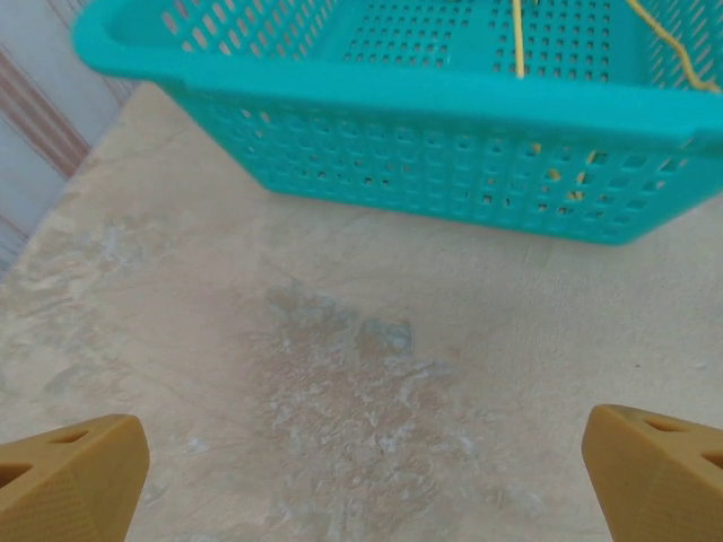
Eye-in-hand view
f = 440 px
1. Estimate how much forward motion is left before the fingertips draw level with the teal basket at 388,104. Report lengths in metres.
~0.059 metres
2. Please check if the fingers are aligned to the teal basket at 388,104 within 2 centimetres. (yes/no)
No
